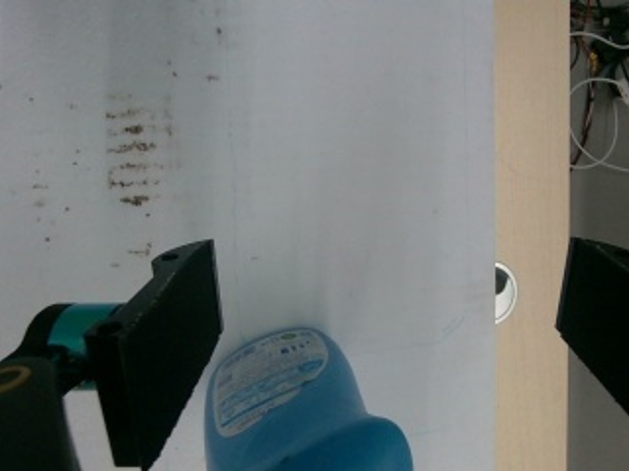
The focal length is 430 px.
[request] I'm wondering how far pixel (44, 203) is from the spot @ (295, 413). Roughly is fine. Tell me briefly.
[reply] Estimated: 21 centimeters.
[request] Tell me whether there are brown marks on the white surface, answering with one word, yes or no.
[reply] Yes
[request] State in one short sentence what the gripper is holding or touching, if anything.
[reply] The gripper's jaws are open and it isn't holding anything.
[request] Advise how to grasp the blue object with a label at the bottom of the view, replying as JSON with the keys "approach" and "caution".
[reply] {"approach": "Centre the open jaws over the blue body and close them gently on its opposite sides", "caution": "Use moderate force so that the smooth, rounded surface doesn't slip or get squashed"}
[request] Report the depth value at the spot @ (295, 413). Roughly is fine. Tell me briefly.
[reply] Roughly 19 centimeters.
